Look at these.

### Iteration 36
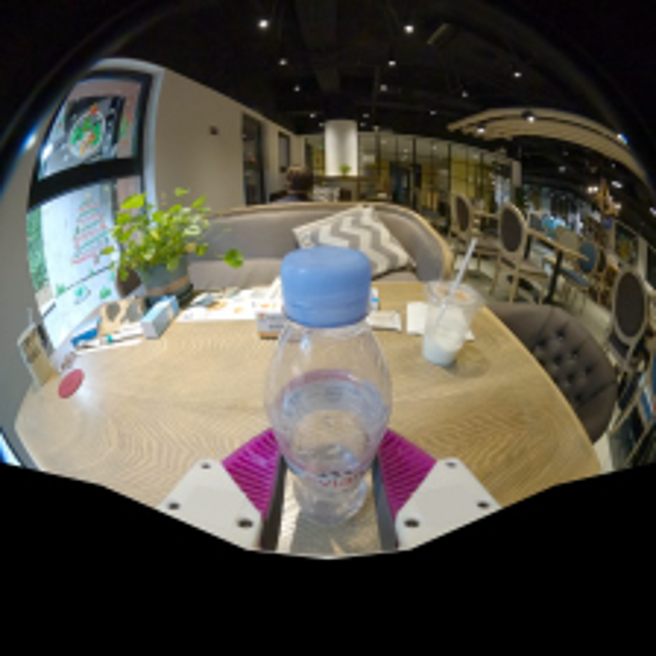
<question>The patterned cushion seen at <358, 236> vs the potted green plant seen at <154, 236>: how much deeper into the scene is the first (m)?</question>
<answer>around 0.79 metres</answer>
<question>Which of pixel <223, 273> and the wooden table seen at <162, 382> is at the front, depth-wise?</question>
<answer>the wooden table seen at <162, 382></answer>
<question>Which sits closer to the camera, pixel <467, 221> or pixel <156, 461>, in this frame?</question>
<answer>pixel <156, 461></answer>
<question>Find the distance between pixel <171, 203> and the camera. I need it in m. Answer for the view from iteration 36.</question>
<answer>around 1.59 metres</answer>

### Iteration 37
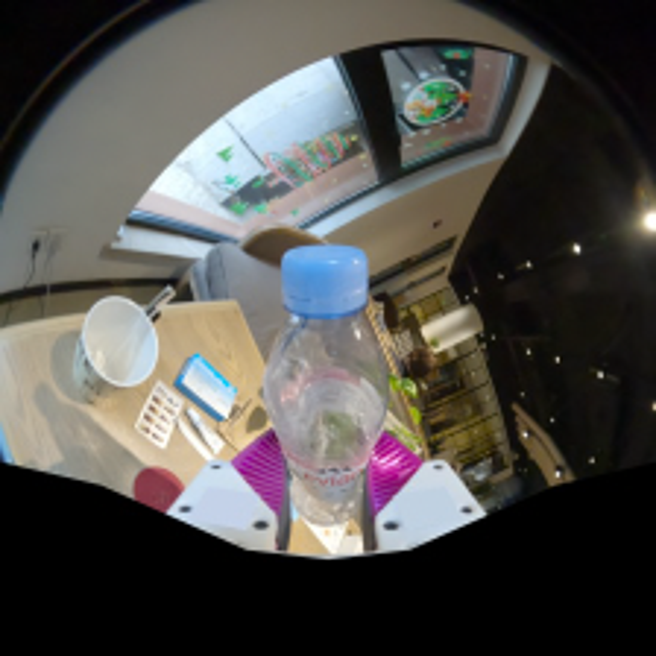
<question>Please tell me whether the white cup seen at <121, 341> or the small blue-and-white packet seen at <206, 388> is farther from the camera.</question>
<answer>the small blue-and-white packet</answer>
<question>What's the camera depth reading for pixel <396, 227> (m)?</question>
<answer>around 2.05 metres</answer>
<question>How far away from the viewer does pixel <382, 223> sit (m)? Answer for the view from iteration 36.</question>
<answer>around 1.29 metres</answer>
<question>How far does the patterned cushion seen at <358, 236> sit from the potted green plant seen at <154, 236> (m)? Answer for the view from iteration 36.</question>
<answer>around 0.98 metres</answer>
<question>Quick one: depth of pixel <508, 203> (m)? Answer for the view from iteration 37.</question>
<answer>around 2.26 metres</answer>
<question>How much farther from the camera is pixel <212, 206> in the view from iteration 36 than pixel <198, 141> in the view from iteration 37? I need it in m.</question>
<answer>1.71 metres</answer>
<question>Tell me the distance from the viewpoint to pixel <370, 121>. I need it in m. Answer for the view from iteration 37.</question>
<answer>around 0.82 metres</answer>
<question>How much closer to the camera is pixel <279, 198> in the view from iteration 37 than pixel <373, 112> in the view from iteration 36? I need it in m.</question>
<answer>2.63 metres</answer>
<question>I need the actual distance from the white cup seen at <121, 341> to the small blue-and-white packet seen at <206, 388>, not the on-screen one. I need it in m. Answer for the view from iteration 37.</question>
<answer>around 0.19 metres</answer>
